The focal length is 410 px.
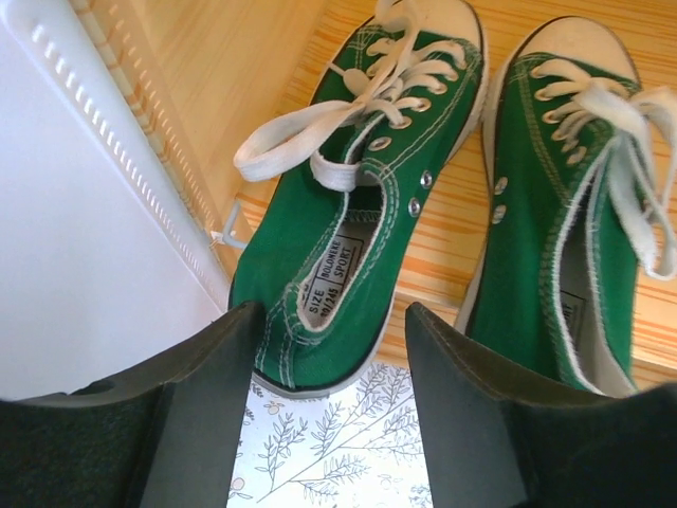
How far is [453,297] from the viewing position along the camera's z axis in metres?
0.202

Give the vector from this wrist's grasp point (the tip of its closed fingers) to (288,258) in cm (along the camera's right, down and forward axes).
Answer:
(-1.6, -1.9, 0.7)

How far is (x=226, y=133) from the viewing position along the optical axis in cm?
18.8

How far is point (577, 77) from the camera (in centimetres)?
20.5

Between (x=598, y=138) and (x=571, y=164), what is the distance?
13mm

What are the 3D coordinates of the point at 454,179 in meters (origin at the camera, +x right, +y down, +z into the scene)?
(0.064, -0.046, 0.233)

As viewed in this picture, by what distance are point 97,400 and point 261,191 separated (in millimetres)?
168

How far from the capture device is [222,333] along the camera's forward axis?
0.109 meters

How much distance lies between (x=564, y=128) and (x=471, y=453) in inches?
6.40

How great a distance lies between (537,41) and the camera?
0.778 feet

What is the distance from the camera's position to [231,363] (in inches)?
4.40

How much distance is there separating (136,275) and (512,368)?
0.387 ft

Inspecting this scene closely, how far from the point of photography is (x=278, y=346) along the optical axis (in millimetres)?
139

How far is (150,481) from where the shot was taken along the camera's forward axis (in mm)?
66

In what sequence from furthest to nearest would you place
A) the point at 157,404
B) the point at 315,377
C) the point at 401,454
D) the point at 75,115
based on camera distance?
1. the point at 401,454
2. the point at 315,377
3. the point at 75,115
4. the point at 157,404

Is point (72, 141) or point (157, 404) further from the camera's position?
point (72, 141)

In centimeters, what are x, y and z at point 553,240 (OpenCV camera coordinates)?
(7.8, -0.7, 15.1)

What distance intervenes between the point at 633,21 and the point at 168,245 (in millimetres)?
346

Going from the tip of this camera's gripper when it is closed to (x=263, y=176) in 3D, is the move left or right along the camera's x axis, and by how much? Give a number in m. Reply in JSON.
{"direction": "left", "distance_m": 0.027}

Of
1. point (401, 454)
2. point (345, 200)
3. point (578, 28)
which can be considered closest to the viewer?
point (345, 200)

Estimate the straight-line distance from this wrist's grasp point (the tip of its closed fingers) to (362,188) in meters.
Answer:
0.050

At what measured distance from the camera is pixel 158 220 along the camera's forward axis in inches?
5.76

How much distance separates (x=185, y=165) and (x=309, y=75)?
13.7 cm

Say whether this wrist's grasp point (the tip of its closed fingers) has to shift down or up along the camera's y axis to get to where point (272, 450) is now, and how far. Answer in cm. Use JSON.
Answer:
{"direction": "down", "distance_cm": 12.3}

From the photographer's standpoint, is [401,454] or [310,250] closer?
[310,250]

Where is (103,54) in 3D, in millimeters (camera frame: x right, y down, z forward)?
(-61, -52, 103)

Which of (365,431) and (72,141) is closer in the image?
(72,141)
